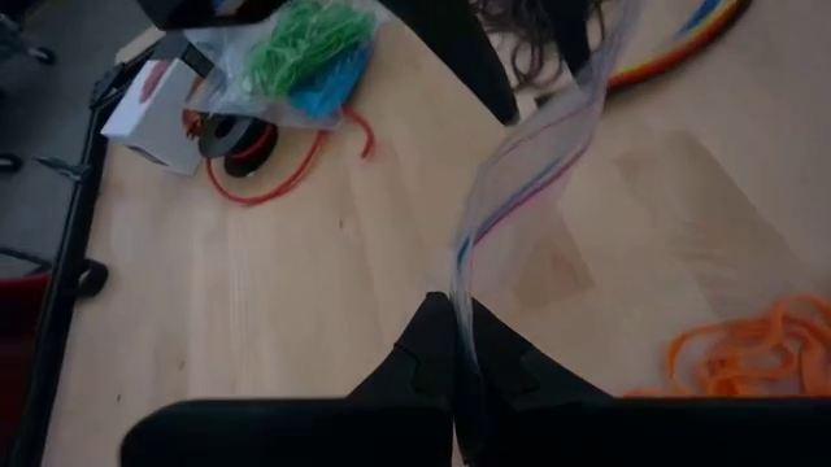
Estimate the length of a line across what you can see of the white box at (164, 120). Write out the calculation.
Physical span ~ 9.7 cm
Edges: (145, 157), (191, 70)
Apparent span = sqrt((191 - 145)**2 + (157 - 70)**2) = 98 px
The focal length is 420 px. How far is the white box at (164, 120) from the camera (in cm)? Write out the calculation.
Distance from the camera = focal length * physical span / apparent span = 420 * 9.7 / 98 = 41.6 cm
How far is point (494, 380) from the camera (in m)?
0.067
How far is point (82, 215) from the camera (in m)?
0.486
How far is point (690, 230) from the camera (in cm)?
21.8
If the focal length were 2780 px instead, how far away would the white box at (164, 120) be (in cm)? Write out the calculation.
Distance from the camera = focal length * physical span / apparent span = 2780 * 9.7 / 98 = 275.2 cm
